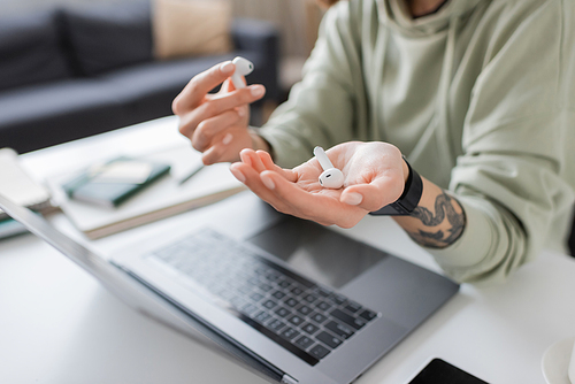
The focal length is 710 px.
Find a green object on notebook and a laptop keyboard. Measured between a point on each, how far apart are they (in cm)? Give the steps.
Green object on notebook: at (114, 181), depth: about 100.5 cm
Laptop keyboard: at (267, 293), depth: about 76.7 cm
Gap across the image: about 25.5 cm
Depth gap = 100.5 - 76.7 = 23.8 cm
Straight-line distance = sqrt(gap across the image^2 + depth gap^2) = sqrt(25.5^2 + 23.8^2) = 34.9 cm
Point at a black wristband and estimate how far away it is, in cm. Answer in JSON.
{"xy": [405, 197], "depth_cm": 67.0}
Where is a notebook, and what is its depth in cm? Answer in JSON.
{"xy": [151, 196], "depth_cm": 99.3}
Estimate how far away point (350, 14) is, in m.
1.081
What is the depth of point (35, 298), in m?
0.793
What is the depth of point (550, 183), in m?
0.796
